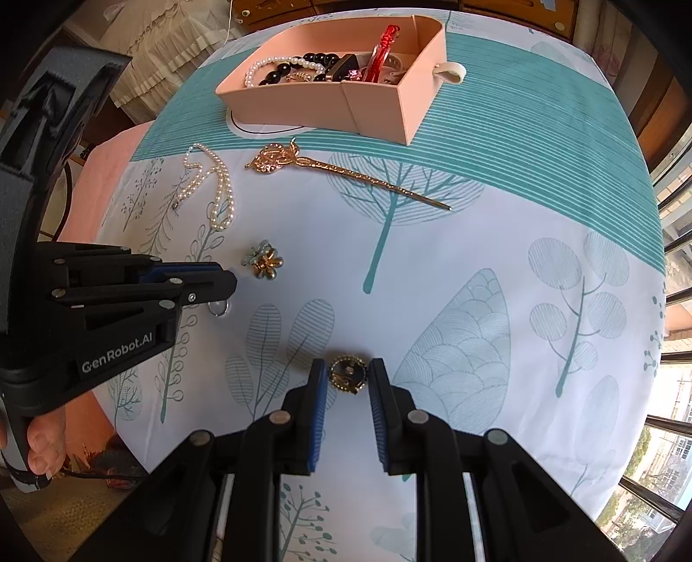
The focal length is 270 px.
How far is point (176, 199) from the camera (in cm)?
20.1
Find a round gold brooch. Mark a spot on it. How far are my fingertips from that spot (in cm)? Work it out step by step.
Where the fingertips would meet: pixel (349, 370), depth ~ 12.9 cm
Round gold brooch: pixel (347, 374), depth ~ 13.0 cm
Ahead = object depth - fingertip depth = 13.0 - 12.9 = 0.1 cm
Right of the fingertips ~ -0.1 cm
Down from the fingertips ~ 0.2 cm
Total distance = sqrt(ahead**2 + right**2 + down**2) = sqrt(0.1**2 + (-0.1)**2 + 0.2**2) = 0.2 cm
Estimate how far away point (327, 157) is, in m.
0.16
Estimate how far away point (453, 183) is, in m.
0.14
